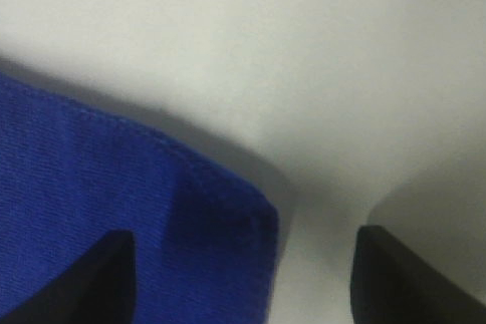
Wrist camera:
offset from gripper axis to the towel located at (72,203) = Left 4.9 cm, up 0.1 cm
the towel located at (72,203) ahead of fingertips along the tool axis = 3.1 cm
